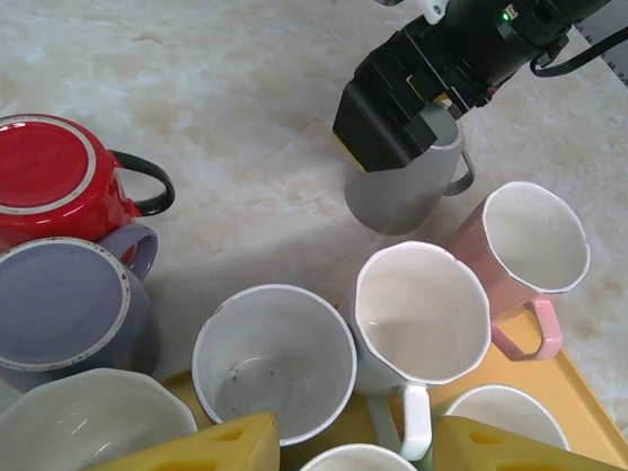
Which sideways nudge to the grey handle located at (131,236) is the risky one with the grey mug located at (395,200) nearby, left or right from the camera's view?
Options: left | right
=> right
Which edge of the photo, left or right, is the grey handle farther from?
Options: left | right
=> right
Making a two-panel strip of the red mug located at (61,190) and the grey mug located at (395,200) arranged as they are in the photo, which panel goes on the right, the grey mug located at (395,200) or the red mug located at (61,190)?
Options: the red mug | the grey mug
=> the grey mug
